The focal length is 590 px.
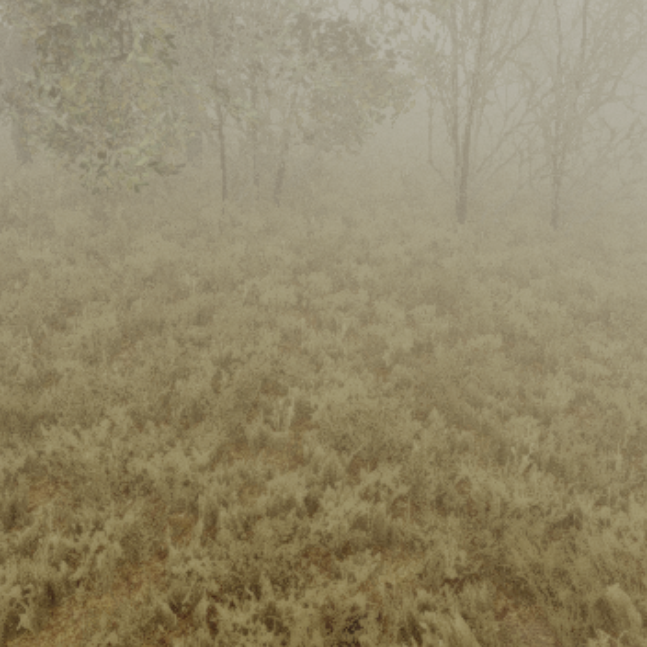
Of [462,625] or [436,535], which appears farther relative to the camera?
[436,535]

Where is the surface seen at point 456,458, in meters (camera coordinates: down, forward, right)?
(1.24, 6.01, 1.30)

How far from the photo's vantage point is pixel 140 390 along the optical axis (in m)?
6.82

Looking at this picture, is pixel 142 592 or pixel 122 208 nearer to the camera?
pixel 142 592

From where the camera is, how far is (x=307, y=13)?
11.4 meters

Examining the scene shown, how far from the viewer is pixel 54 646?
4.55 meters

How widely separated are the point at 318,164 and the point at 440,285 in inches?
248

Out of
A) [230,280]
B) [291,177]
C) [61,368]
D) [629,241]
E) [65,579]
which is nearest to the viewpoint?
[65,579]

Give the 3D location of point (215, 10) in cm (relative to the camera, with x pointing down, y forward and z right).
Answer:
(-593, 1025, -204)

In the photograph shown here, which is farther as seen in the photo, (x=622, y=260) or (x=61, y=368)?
(x=622, y=260)

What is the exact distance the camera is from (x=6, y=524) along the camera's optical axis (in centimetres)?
532

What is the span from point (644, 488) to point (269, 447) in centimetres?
347

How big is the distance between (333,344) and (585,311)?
3896 millimetres

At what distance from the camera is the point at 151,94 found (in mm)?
8163

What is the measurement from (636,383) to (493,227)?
16.4ft

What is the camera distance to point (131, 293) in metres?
8.53

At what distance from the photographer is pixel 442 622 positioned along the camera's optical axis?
14.2 ft

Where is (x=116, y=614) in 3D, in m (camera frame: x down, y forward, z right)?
(2.04, 4.75, -1.49)

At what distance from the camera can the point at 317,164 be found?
45.9 feet

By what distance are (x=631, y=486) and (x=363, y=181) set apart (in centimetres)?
948

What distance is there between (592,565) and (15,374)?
617 centimetres

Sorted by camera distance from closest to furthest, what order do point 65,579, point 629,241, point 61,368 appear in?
point 65,579 → point 61,368 → point 629,241

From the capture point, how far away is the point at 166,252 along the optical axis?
8959 mm
